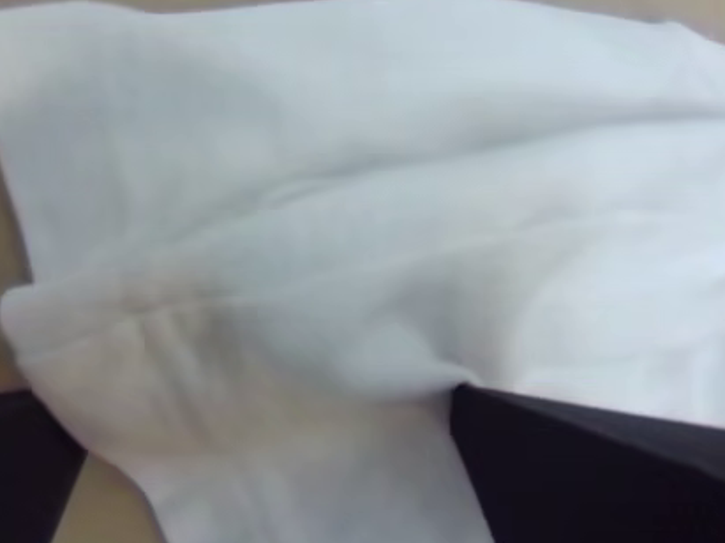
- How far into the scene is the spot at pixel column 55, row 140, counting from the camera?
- roughly 4.3 in
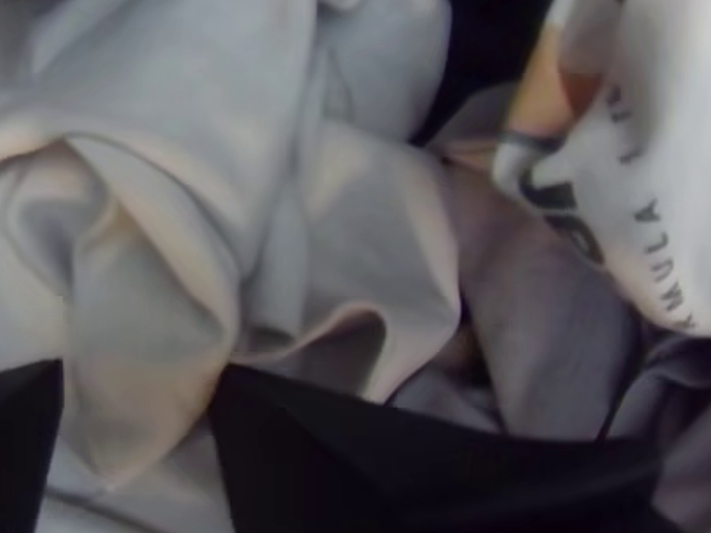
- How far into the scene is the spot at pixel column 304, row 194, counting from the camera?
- roughly 4.9 in
